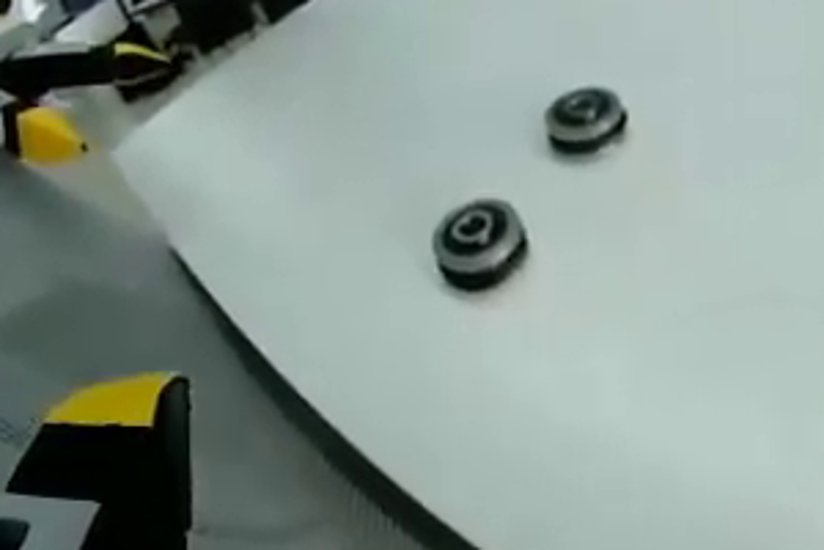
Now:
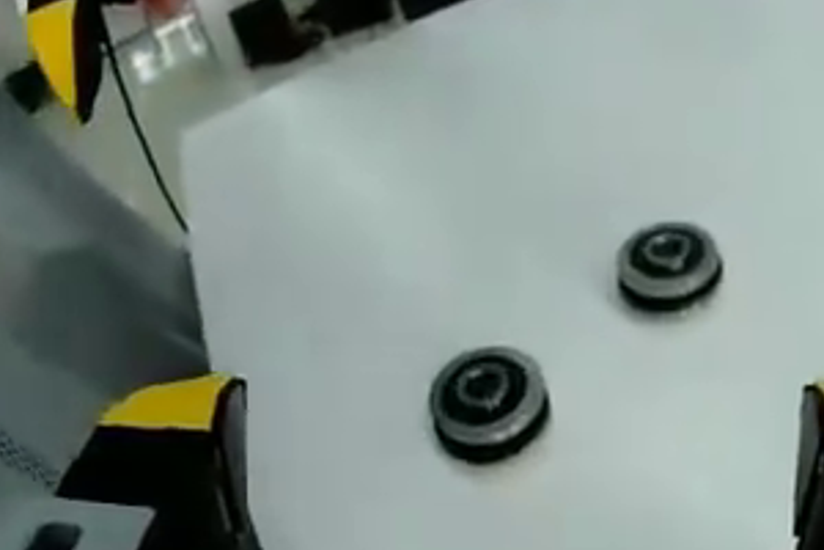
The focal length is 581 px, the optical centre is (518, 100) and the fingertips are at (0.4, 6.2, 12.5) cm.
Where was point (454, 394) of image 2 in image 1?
[452, 237]
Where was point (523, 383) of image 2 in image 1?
[503, 219]
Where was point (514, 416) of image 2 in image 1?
[502, 244]
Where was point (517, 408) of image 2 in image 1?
[502, 237]
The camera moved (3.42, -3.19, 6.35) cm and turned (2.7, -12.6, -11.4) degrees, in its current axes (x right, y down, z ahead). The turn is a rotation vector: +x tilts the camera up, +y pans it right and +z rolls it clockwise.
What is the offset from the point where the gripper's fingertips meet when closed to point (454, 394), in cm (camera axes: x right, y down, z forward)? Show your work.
Same point in image 1: (452, 237)
Lens distortion: too large to triangulate
Depth by eye ≈ 18.4 cm
Right of the camera ≈ -2.2 cm
Down from the camera ≈ 10.3 cm
Offset = (right, down, depth) - fingertips = (-2.2, 10.3, 18.4) - (0.4, 6.2, 12.5) = (-2.6, 4.1, 5.9) cm
If I closed now, would that point be between the fingertips? no
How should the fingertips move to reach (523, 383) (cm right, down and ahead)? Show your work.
Same point in image 1: (503, 219)
Lens distortion: too large to triangulate
Depth by eye ≈ 18.3 cm
Right of the camera ≈ 0.2 cm
Down from the camera ≈ 9.7 cm
Offset = (right, down, depth) - fingertips = (0.2, 9.7, 18.3) - (0.4, 6.2, 12.5) = (-0.2, 3.5, 5.8) cm
If I closed now, would that point be between the fingertips? no
